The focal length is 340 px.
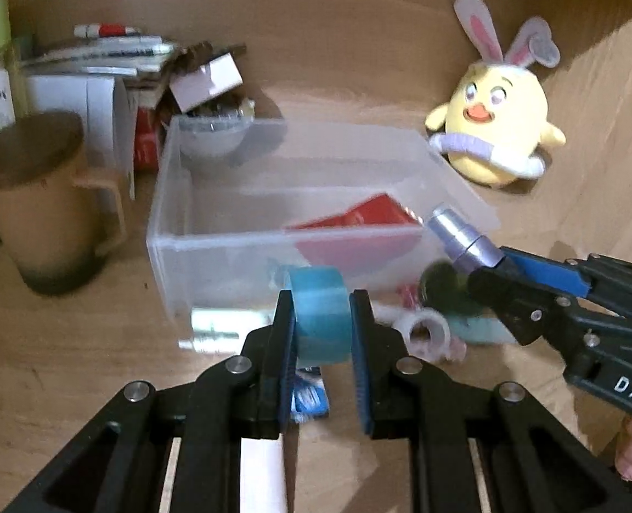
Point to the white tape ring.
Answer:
(427, 328)

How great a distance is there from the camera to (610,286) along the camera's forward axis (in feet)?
0.42

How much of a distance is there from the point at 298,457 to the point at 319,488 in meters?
0.02

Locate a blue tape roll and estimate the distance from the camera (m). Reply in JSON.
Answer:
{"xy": [320, 320], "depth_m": 0.110}

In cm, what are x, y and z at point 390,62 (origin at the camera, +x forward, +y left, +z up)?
(40.0, -10.2, 26.6)

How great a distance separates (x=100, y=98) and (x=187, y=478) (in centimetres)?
25.9

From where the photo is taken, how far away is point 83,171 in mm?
176

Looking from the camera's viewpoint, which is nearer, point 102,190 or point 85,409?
point 85,409

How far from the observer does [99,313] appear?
209 millimetres

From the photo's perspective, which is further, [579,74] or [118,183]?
[579,74]

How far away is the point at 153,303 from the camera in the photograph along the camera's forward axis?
0.23m

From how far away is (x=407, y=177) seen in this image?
1.199 ft

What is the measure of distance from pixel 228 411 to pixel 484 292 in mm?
130

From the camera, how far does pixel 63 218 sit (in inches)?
6.78

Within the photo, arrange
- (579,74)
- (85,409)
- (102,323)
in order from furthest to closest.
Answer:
(579,74) → (102,323) → (85,409)

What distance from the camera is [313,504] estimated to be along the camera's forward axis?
6.04 inches

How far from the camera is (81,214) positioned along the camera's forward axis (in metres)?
0.19

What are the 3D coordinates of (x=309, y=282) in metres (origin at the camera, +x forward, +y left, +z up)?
(0.117, 0.002, -0.009)

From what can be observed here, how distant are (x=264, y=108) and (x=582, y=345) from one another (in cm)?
42.2
